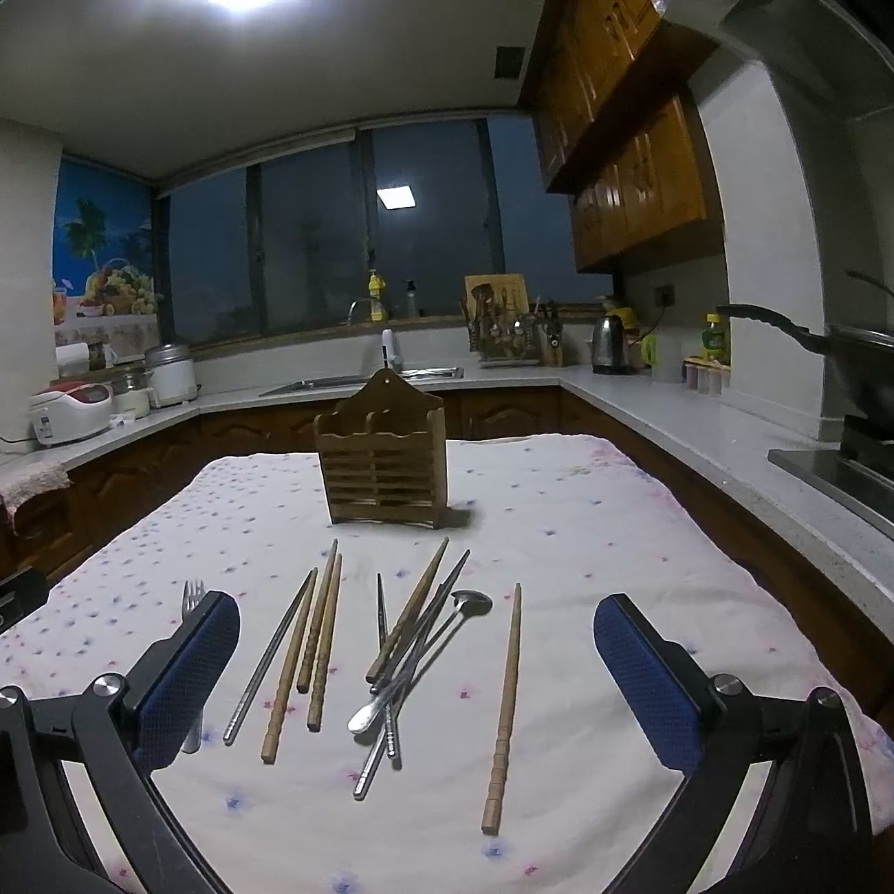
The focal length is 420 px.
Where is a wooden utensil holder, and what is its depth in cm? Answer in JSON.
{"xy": [381, 442], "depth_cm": 49.0}
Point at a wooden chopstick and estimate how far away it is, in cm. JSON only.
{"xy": [492, 811], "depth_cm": 16.3}
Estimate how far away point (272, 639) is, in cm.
32.0
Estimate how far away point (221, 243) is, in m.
2.058
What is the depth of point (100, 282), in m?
1.605
